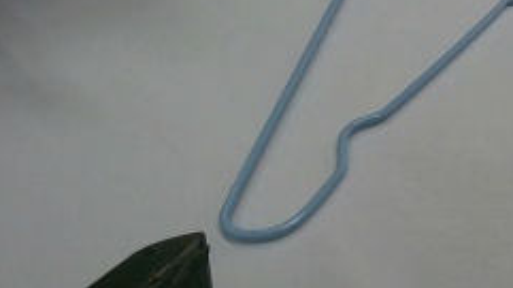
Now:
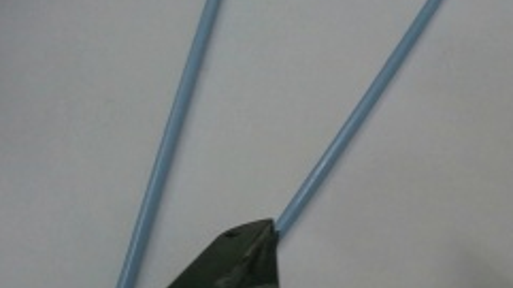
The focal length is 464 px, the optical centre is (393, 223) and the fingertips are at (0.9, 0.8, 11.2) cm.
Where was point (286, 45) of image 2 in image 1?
[392, 22]
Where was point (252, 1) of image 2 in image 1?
out of view
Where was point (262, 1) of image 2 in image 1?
out of view
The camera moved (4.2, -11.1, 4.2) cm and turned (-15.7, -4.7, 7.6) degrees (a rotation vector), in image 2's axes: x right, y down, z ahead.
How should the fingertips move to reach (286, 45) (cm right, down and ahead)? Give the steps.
Same point in image 1: (392, 22)
Lens distortion: small
Without the rotation = (392, 22) rotated by (15.7, 4.7, -7.6) degrees = (393, -155)
Shift in y = -155 - 45 = -200 px
Pixels from centre = -155 - 223 = -378 px
Depth = (focal length * move down - pixels from centre * move ahead) / shift = (464 * (-11.1) - (-378) * 4.2) / (-200) = (-5150.4 - (-1587.6)) / (-200) = -3562.8 / (-200) = 17.8 cm
Right of the camera = (x - centre x) * depth / focal length = (286 - 393) * 17.8 / 464 = -4.1 cm
Down from the camera = (y - centre y) * depth / focal length = (45 - 223) * 17.8 / 464 = -6.8 cm
Offset = (right, down, depth) - fingertips = (-4.1, -6.8, 17.8) - (0.9, 0.8, 11.2) = (-5.0, -7.6, 6.6) cm
If I closed now, would that point be between the fingertips? no
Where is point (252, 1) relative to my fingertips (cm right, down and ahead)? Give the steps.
Same point in image 1: out of view, so can't triangulate
Depth by eye ≈ 18.9 cm
Right of the camera = (x - centre x) * depth / focal length = (252 - 393) * 18.9 / 464 = -5.7 cm
Down from the camera = (y - centre y) * depth / focal length = (1 - 223) * 18.9 / 464 = -9.0 cm
Offset = (right, down, depth) - fingertips = (-5.7, -9.0, 18.9) - (0.9, 0.8, 11.2) = (-6.6, -9.8, 7.7) cm
If I closed now, would that point be between the fingertips? no
